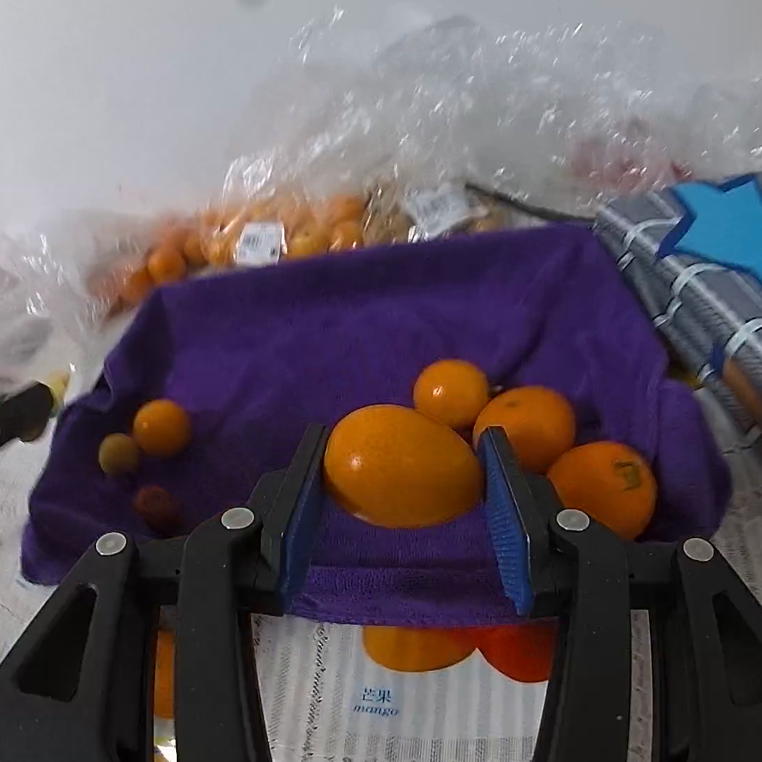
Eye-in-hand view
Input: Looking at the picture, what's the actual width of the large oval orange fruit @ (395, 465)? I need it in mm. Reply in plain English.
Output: The estimated width of the large oval orange fruit @ (395, 465) is 39 mm.
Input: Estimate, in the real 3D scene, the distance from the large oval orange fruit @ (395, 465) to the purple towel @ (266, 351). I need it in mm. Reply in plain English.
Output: distance from the large oval orange fruit @ (395, 465) to the purple towel @ (266, 351) is roughly 196 mm
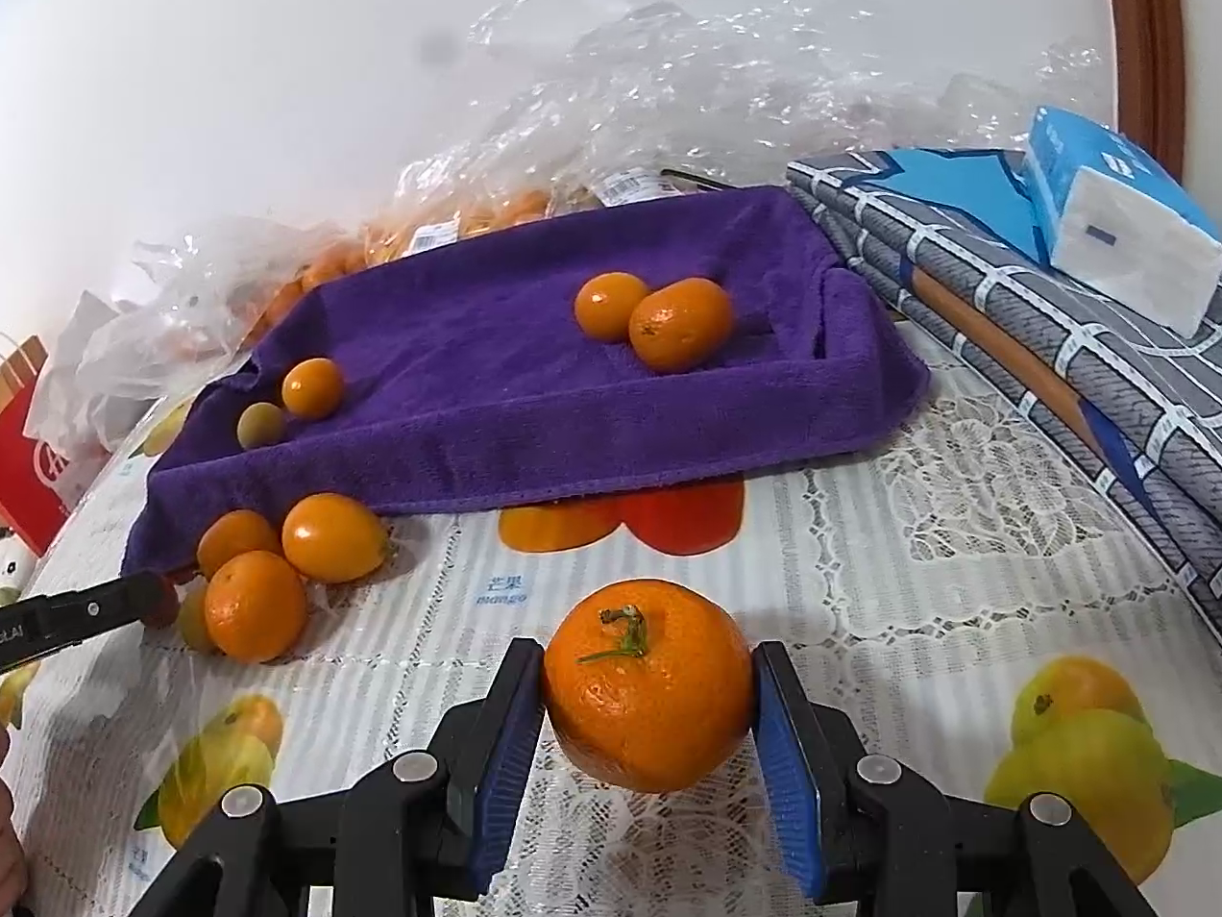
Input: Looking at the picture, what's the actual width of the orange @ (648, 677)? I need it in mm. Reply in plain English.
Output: The estimated width of the orange @ (648, 677) is 38 mm.
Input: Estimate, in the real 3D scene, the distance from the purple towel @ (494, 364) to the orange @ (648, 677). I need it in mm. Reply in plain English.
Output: distance from the purple towel @ (494, 364) to the orange @ (648, 677) is roughly 209 mm
